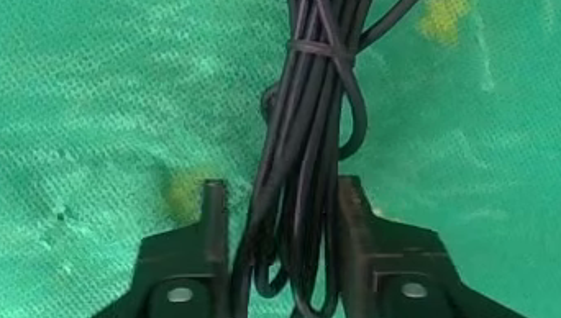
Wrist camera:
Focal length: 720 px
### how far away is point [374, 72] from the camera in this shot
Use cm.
17.8 cm

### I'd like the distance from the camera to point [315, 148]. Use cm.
14.1 cm

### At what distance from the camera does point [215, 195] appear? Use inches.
5.5 in

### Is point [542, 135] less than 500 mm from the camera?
yes

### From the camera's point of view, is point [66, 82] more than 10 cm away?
yes

